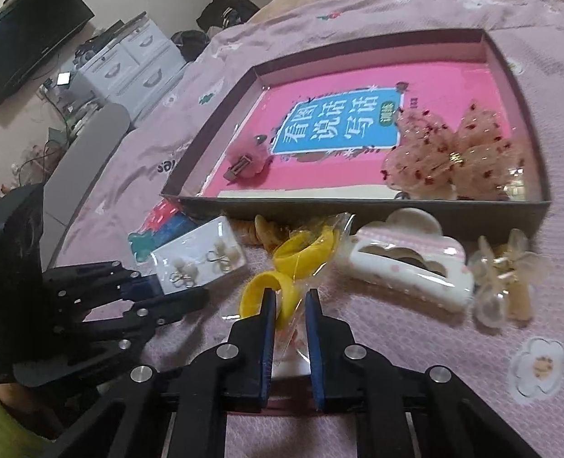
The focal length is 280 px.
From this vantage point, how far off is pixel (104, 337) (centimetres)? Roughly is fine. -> Approx. 13 cm
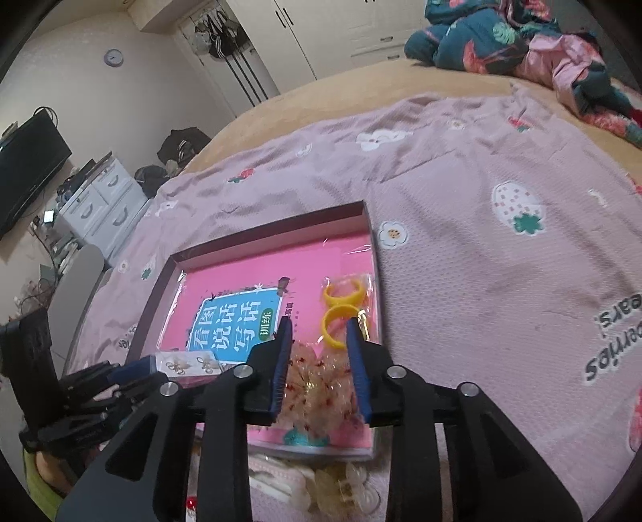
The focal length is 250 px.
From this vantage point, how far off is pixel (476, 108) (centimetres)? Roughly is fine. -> Approx. 34 cm
